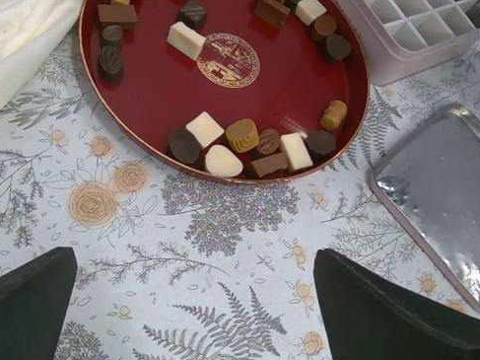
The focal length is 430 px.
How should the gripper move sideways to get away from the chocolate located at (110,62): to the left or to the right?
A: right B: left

A: right

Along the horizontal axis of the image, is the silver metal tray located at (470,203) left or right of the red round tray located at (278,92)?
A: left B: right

B: right

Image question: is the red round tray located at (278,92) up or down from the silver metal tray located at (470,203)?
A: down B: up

B: up

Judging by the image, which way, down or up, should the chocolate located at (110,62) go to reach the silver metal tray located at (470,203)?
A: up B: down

B: down

